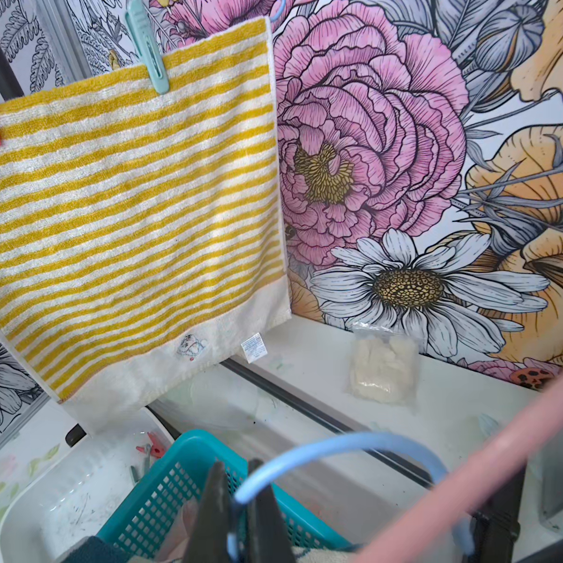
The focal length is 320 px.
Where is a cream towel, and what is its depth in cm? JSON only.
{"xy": [103, 231], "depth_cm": 30.7}
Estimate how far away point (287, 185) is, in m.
0.538
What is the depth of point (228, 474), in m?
0.407
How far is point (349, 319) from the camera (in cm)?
64.7
